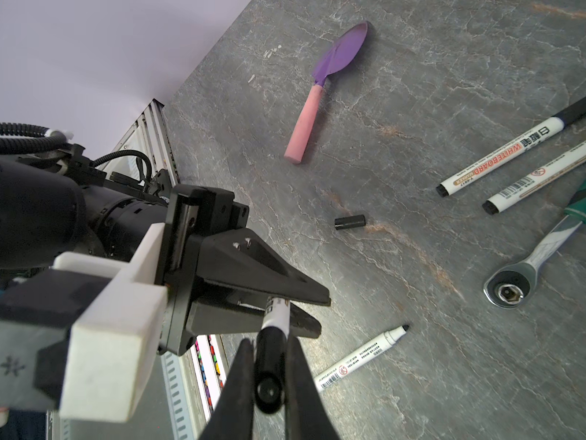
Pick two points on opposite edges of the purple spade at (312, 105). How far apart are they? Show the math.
True span ≈ 19.6 cm
Opposite edges: (285, 157), (354, 26)
Span in pixels = √((354 - 285)² + (157 - 26)²) = 148 px
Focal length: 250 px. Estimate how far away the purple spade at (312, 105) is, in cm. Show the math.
Distance = focal length × true span / span in pixels = 250 × 19.6 / 148 = 33.1 cm
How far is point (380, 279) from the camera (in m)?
0.271
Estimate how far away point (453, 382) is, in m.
0.223
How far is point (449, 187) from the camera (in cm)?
24.7
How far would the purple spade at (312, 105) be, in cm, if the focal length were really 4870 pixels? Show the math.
Distance = focal length × true span / span in pixels = 4870 × 19.6 / 148 = 644.9 cm
